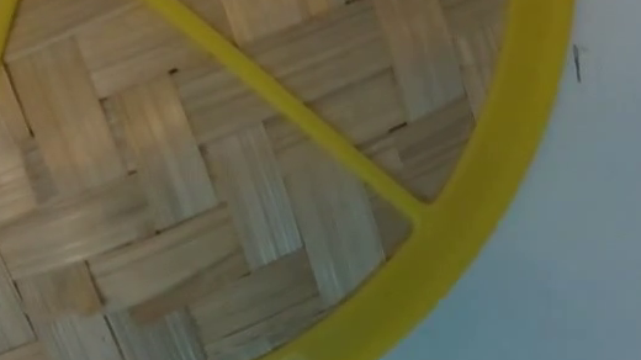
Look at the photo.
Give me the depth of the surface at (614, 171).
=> 10.2 in
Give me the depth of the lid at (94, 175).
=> 8.2 in
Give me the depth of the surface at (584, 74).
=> 10.2 in
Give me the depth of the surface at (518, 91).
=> 9.4 in
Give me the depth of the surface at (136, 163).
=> 8.3 in
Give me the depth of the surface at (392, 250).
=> 9.0 in
